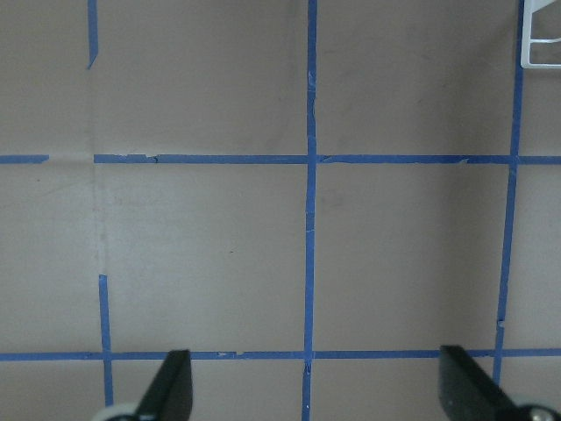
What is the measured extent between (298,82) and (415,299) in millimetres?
293

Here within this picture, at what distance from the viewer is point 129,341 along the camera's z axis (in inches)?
19.48

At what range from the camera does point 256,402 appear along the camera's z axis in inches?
20.02

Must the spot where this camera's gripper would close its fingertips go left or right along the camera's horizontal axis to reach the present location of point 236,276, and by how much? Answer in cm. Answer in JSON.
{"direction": "left", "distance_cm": 6.7}

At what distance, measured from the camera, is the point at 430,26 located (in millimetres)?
457

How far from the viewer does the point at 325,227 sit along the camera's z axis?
483 mm

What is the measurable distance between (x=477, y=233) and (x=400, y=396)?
224mm

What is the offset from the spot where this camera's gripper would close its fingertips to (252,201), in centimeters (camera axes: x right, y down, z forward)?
(-4.7, -6.8, 31.7)

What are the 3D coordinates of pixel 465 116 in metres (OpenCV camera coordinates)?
(0.212, -0.109, 0.471)

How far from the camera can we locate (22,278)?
0.482 m

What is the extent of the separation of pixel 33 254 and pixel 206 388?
26.2 centimetres

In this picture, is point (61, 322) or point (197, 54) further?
point (61, 322)

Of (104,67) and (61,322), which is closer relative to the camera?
(104,67)

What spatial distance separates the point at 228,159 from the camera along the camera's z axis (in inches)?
18.52

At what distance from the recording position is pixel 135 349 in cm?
49.6

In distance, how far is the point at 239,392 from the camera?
50.6cm

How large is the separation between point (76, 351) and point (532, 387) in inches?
22.47

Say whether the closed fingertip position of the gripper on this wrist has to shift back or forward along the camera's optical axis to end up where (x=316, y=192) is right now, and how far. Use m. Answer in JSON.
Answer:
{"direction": "forward", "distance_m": 0.318}

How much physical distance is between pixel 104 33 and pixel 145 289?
29.5 cm

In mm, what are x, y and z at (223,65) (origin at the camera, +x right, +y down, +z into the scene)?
(-66, -163, 457)

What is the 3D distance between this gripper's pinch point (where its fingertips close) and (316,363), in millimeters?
369

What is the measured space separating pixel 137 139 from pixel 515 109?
0.438 meters

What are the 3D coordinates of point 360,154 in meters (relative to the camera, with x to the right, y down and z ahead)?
(0.091, -0.065, 0.473)

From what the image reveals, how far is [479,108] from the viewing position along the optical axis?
1.541 ft
